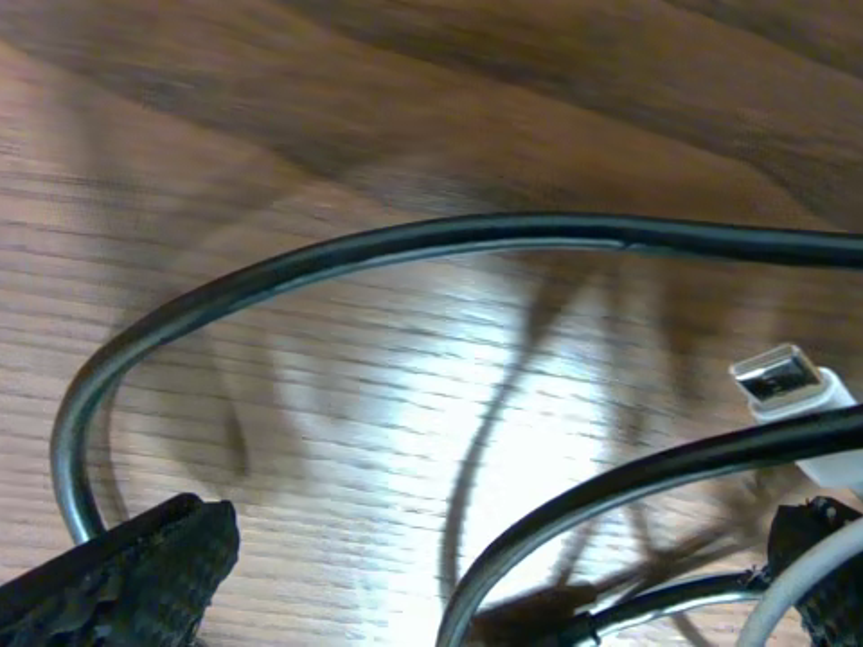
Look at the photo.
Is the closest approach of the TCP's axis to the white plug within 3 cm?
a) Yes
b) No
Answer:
b
